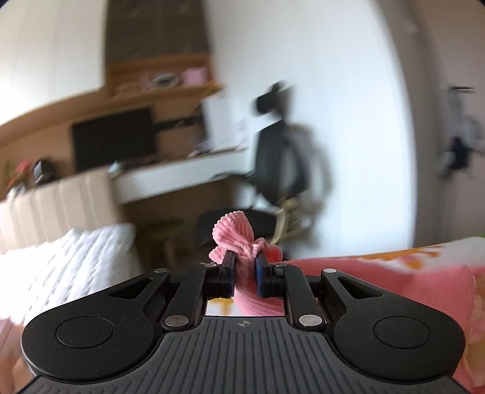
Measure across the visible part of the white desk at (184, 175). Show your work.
Physical size ≈ 17.4 cm
Edge pixels: (181, 160), (188, 187)
Size in the image = sqrt((188 - 181)^2 + (187 - 160)^2) = 28 px
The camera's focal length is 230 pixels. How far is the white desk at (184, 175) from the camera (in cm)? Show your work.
Distance from the camera = focal length * physical size / size in the image = 230 * 17.4 / 28 = 142.9 cm
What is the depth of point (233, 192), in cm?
189.6
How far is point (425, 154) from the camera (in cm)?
67.6
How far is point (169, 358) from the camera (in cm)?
4.6
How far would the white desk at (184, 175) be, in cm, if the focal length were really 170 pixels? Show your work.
Distance from the camera = focal length * physical size / size in the image = 170 * 17.4 / 28 = 105.6 cm
